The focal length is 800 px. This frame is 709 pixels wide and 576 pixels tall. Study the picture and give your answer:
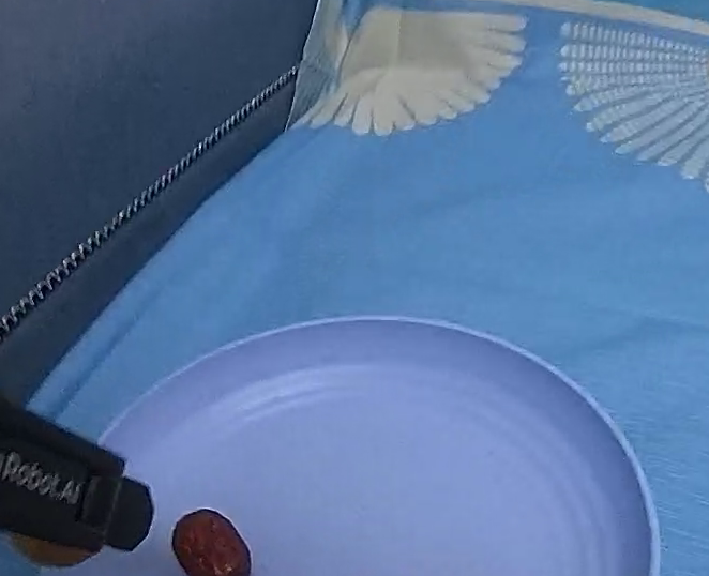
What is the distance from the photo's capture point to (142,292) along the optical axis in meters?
0.372

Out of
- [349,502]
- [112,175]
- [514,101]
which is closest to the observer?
[349,502]

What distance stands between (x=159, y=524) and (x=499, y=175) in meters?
0.271

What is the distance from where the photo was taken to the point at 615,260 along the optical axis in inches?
14.60

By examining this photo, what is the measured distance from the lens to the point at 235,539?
24.9 cm

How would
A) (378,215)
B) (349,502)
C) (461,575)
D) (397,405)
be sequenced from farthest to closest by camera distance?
1. (378,215)
2. (397,405)
3. (349,502)
4. (461,575)

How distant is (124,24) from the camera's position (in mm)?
393

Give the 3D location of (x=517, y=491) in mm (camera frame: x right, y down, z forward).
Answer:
(55, 69, 262)

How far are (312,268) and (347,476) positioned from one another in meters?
0.137

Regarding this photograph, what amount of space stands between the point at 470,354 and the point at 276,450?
81 mm

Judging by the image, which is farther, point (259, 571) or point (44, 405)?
point (44, 405)

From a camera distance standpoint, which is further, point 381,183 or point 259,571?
point 381,183

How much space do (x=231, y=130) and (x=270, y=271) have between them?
0.121 m

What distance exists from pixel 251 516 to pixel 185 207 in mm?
214

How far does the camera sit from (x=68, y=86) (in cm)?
35.6

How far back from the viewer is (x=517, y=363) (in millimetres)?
291

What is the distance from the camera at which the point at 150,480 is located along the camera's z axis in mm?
283

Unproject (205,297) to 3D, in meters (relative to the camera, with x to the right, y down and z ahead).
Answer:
(-0.070, 0.003, 0.374)

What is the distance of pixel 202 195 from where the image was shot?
1.478ft

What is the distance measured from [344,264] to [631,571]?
0.712 feet

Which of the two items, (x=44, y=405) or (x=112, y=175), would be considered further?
(x=112, y=175)

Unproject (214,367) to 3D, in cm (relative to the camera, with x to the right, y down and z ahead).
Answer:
(-5.5, 3.0, 30.9)

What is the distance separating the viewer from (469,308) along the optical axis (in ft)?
1.169
